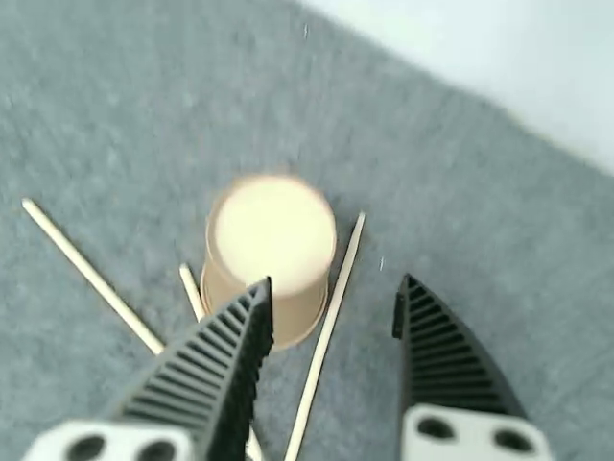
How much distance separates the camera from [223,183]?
0.269 m

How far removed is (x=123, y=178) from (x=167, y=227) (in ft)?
0.135

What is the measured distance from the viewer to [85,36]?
288 mm

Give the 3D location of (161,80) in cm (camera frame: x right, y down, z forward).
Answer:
(-9.6, -10.0, 28.6)

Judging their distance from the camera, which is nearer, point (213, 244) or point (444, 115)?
point (213, 244)

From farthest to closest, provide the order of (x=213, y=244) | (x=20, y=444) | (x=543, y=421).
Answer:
(x=543, y=421), (x=20, y=444), (x=213, y=244)

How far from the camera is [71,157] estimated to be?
0.260 m

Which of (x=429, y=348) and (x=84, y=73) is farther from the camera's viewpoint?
(x=84, y=73)

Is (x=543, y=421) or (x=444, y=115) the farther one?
(x=444, y=115)

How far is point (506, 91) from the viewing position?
302mm

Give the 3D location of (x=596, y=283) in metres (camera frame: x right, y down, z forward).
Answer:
(0.189, 0.034, 0.285)

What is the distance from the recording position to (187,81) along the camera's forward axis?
28.9 centimetres

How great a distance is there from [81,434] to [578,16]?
293mm

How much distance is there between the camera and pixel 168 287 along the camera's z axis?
0.797 feet

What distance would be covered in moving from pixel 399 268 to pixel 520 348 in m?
0.086

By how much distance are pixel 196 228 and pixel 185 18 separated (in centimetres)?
15.6

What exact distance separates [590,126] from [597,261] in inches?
3.55

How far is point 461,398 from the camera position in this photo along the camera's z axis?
0.083 m

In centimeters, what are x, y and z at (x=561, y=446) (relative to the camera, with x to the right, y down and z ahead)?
(14.4, 12.2, 24.6)

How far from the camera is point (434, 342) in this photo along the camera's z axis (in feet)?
0.320

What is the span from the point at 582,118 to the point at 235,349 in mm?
291

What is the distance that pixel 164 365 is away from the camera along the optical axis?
92mm

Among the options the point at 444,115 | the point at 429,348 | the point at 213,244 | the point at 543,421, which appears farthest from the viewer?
the point at 444,115
